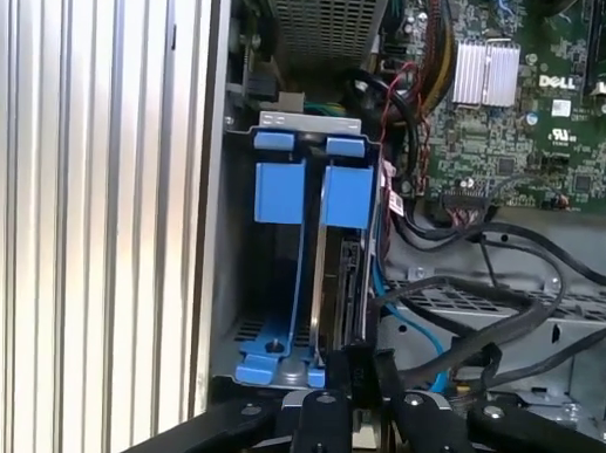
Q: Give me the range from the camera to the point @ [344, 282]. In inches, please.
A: 8.4
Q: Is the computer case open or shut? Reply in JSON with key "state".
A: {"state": "open"}
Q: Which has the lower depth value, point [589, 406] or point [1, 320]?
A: point [589, 406]
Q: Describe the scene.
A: The photo looks into an opened Dell computer, with a green circuit board at the upper right and a bay with blue plastic parts in the middle. Black cables and a blue one run along the right side, and a ridged silvery surface fills the left. A dark gripper reaches in from the bottom edge.
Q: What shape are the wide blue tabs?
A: Roughly square
